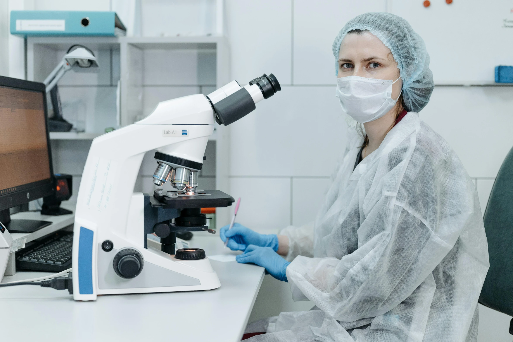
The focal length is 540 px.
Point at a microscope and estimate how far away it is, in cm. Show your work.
Location: (157, 212)
Edges: (92, 299), (232, 81)
Apparent size = √((232 - 92)² + (299 - 81)²) = 259 px
Real size ≈ 45.3 cm
Distance from the camera = focal length × real size / apparent size = 540 × 45.3 / 259 = 94.4 cm
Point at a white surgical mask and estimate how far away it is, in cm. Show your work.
Location: (365, 97)
Edges: (336, 93), (396, 101)
Apparent size = √((396 - 336)² + (101 - 93)²) = 61 px
Real size ≈ 12.6 cm
Distance from the camera = focal length × real size / apparent size = 540 × 12.6 / 61 = 111.5 cm
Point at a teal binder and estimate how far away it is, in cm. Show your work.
Location: (66, 23)
Edges: (11, 22), (123, 25)
Apparent size = √((123 - 11)² + (25 - 22)²) = 112 px
Real size ≈ 28.8 cm
Distance from the camera = focal length × real size / apparent size = 540 × 28.8 / 112 = 138.9 cm
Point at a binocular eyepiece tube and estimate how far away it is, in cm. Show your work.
Location: (241, 98)
Edges: (214, 111), (277, 80)
Apparent size = √((277 - 214)² + (111 - 80)²) = 70 px
Real size ≈ 12.6 cm
Distance from the camera = focal length × real size / apparent size = 540 × 12.6 / 70 = 97.2 cm
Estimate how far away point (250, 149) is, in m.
1.543
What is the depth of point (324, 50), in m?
1.504
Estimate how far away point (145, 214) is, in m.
0.956
